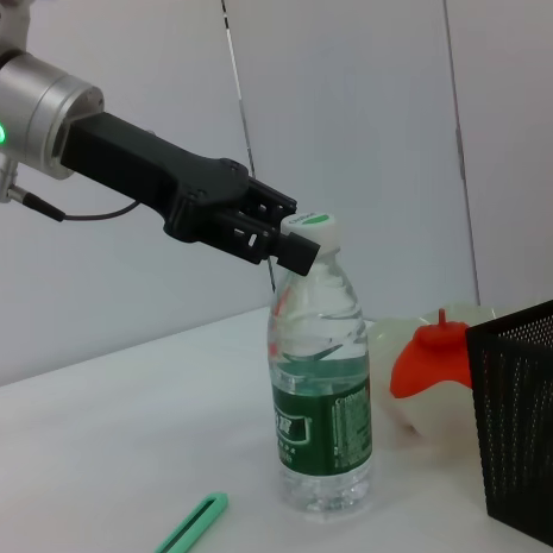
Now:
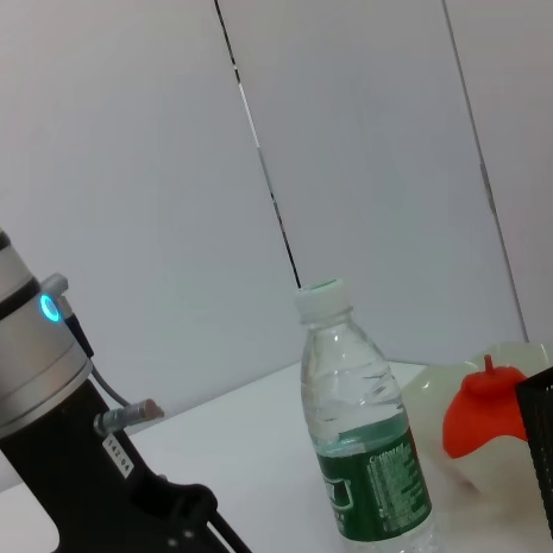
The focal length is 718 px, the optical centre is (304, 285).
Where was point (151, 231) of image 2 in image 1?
hidden
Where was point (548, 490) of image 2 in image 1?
[485, 429]
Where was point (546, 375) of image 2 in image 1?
[498, 323]
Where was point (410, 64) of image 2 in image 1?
[400, 22]
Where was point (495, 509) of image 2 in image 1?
[432, 451]
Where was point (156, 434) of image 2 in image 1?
[108, 363]
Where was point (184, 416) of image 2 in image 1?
[138, 349]
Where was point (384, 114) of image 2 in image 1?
[369, 70]
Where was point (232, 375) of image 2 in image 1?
[189, 314]
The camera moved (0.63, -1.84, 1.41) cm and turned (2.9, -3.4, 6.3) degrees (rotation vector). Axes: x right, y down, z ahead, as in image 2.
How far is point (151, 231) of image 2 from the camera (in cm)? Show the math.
Same point in image 1: hidden, so can't triangulate
Estimated depth ≈ 92.4 cm
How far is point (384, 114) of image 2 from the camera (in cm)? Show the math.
Same point in image 1: (369, 70)
Lens distortion: small
Without the rotation = (369, 70) rotated by (-2.9, 3.4, -6.3) degrees = (389, 100)
Parallax in y = 100 - 114 = -14 px
Pixels from centre = 100 - 285 = -185 px
Depth = (focal length * move down - pixels from centre * move ahead) / parallax = (718 * (-1.84) - (-185) * 1.41) / (-14) = (-1321.12 - (-260.85)) / (-14) = -1060.27 / (-14) = 75.7 cm
